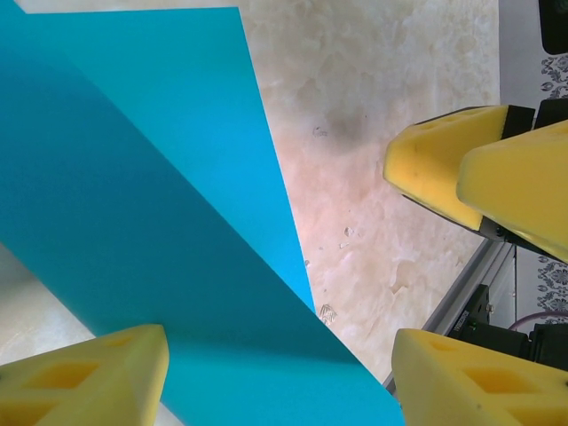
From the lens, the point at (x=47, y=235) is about 0.09 m away.
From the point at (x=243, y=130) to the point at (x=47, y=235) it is 0.10 m.
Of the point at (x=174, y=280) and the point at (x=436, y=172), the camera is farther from the point at (x=436, y=172).
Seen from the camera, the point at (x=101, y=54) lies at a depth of 0.12 m.
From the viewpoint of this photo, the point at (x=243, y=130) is 0.17 m away.
